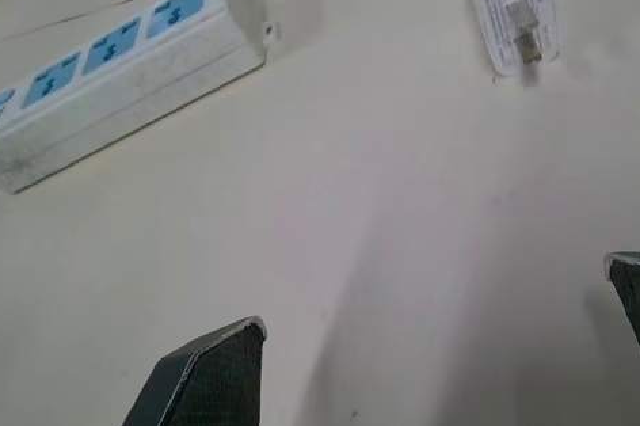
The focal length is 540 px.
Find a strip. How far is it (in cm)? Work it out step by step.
Position in the image: (102, 76)
Opposite edges: (80, 48), (125, 135)
Span in pixels = √((125 - 80)² + (135 - 48)²) = 98 px
Real span ≈ 4.8 cm
Depth = focal length × real span / span in pixels = 540 × 4.8 / 98 = 26.4 cm
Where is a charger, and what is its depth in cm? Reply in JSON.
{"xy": [511, 7], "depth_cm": 16.1}
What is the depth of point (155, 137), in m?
0.25
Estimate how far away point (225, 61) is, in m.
0.24
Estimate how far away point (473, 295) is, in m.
0.14
